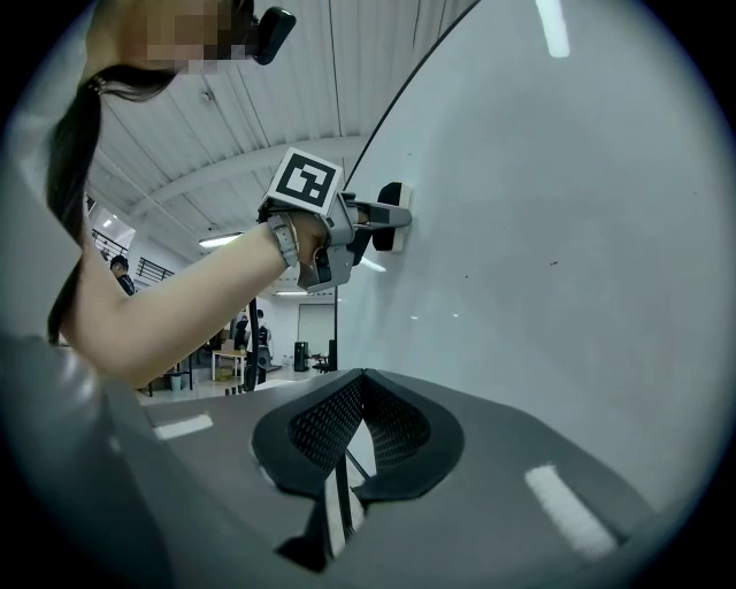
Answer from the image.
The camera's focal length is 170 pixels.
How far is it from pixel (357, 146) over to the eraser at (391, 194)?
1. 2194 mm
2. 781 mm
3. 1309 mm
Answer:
3. 1309 mm
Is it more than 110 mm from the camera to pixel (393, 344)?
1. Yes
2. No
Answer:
1. Yes
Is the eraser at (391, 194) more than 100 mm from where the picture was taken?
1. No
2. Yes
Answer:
2. Yes
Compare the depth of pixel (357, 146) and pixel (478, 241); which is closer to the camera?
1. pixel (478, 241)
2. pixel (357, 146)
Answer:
1. pixel (478, 241)
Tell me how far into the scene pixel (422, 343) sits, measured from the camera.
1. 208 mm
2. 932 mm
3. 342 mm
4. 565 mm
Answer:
1. 208 mm
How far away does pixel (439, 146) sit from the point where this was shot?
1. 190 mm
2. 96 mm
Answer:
1. 190 mm
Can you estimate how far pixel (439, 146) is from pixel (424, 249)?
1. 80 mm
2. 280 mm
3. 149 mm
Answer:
3. 149 mm
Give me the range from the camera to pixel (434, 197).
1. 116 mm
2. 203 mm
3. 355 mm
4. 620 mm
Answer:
2. 203 mm
